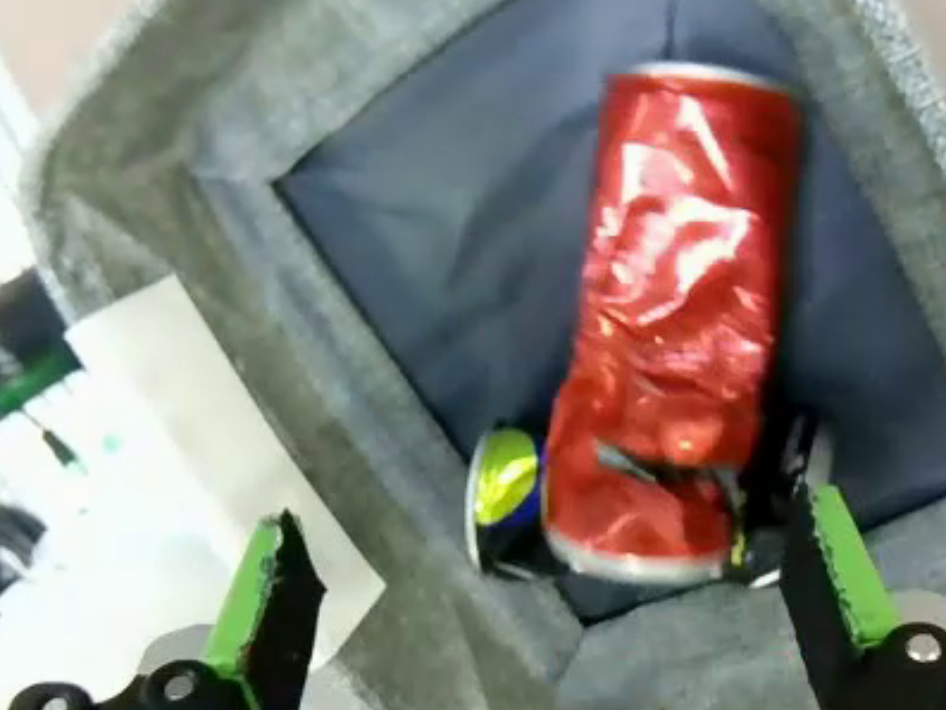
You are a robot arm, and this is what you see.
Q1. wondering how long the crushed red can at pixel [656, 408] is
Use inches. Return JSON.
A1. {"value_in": 4.9}

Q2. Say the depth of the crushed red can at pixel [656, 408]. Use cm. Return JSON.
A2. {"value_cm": 20.1}

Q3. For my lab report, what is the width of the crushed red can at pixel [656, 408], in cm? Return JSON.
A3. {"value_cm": 4.6}

